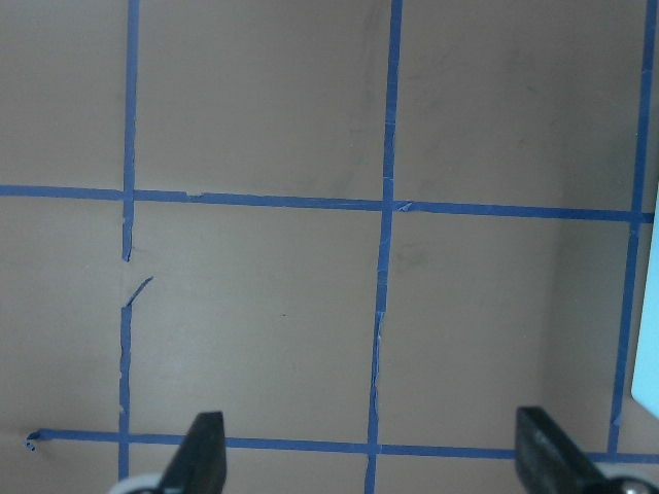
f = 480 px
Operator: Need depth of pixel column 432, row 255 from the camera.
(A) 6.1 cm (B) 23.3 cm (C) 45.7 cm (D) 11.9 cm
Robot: C
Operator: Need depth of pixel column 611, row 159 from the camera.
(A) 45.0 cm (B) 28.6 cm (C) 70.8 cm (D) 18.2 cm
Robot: A
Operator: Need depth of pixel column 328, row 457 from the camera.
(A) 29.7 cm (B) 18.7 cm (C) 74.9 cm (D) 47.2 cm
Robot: D
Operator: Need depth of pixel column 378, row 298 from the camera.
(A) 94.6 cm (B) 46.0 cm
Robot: B
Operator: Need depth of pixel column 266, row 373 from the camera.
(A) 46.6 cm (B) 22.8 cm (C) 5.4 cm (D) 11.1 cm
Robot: A
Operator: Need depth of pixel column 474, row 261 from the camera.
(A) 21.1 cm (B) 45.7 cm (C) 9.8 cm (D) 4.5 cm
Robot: B
